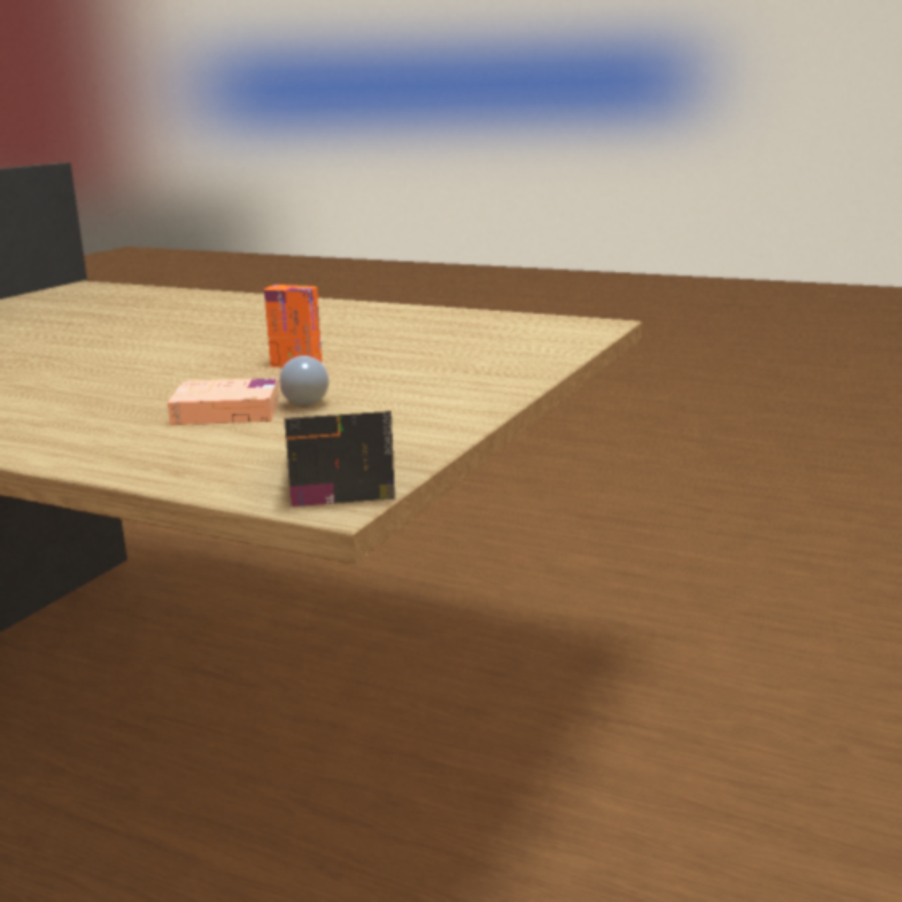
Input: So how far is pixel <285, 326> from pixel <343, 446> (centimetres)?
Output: Roughly 48.0 centimeters.
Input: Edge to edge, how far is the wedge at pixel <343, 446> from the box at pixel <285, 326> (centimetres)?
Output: Roughly 29.8 centimeters.
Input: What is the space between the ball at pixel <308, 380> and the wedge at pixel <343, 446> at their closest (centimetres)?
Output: Roughly 11.4 centimeters.
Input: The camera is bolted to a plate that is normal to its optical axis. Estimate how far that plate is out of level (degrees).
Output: Roughly 71 deg.
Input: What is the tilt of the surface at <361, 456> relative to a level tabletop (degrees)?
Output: Roughly 90 deg.
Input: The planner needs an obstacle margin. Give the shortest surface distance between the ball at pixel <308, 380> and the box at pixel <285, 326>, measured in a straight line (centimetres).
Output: Roughly 13.1 centimeters.
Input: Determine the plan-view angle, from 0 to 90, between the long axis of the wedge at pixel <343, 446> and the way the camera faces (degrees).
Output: Roughly 9 deg.
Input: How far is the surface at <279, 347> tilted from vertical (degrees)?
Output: Roughly 0 deg.
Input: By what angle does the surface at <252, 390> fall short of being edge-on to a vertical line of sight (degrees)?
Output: Roughly 90 deg.
